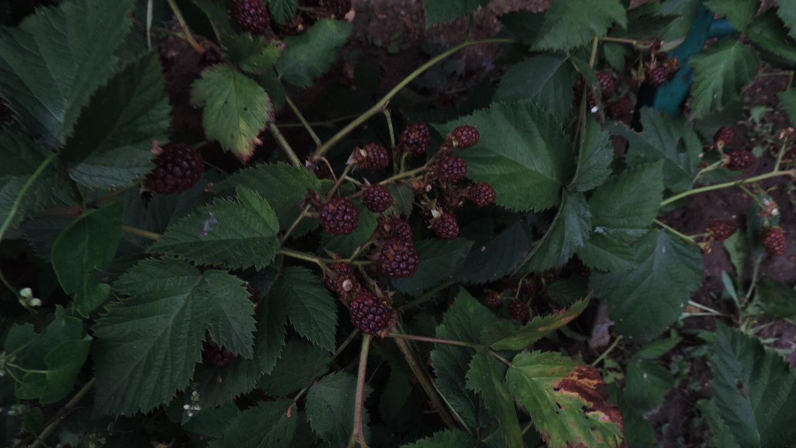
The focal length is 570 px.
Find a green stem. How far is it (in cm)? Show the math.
Pixel: (398, 89)
Edges: (315, 152), (512, 40)
Size in pixels = √((512 - 315)² + (152 - 40)²) = 227 px
True size ≈ 10.9 cm
Depth = focal length × true size / size in pixels = 570 × 10.9 / 227 = 27.4 cm
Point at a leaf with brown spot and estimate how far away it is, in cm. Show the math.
Pixel: (564, 401)
Edges: (513, 359), (623, 445)
Size in pixels = √((623 - 513)² + (445 - 359)²) = 140 px
True size ≈ 6.0 cm
Depth = focal length × true size / size in pixels = 570 × 6.0 / 140 = 24.4 cm
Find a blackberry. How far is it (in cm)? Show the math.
Pixel: (175, 169)
Edges: (148, 189), (198, 152)
Size in pixels = √((198 - 148)² + (189 - 152)²) = 62 px
True size ≈ 2.2 cm
Depth = focal length × true size / size in pixels = 570 × 2.2 / 62 = 20.2 cm
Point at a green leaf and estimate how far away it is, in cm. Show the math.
Pixel: (165, 331)
Edges: (96, 397), (232, 275)
Size in pixels = √((232 - 96)² + (397 - 275)²) = 183 px
True size ≈ 7.1 cm
Depth = focal length × true size / size in pixels = 570 × 7.1 / 183 = 22.1 cm
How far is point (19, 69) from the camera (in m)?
0.195
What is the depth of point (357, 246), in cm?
24.4
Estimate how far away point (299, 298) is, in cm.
23.5
